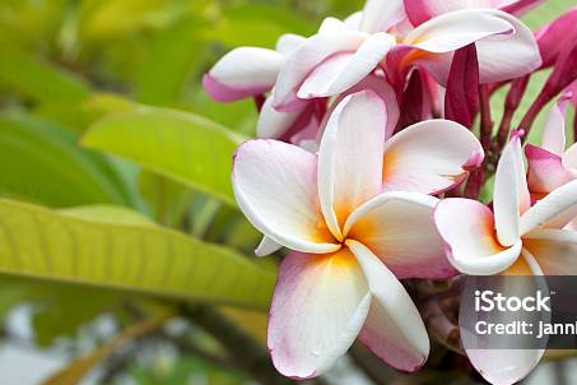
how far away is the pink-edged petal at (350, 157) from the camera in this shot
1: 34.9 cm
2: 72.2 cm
1
